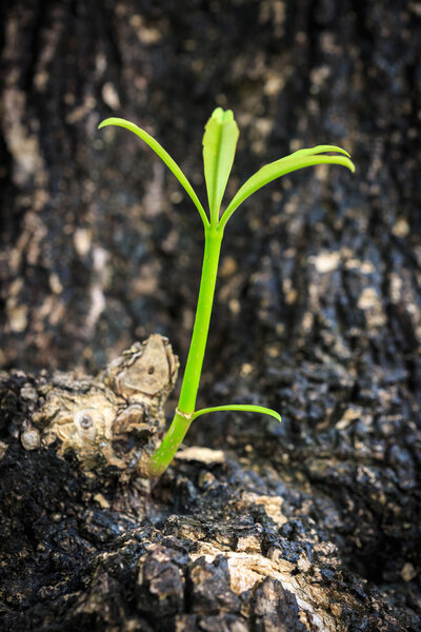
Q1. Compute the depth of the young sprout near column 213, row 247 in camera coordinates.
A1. 96 millimeters.

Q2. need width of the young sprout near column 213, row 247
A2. 42 millimeters.

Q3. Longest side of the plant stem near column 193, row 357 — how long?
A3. 43 millimeters.

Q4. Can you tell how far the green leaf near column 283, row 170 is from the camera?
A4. 94 millimeters.

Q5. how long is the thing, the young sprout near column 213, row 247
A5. 61 millimeters.

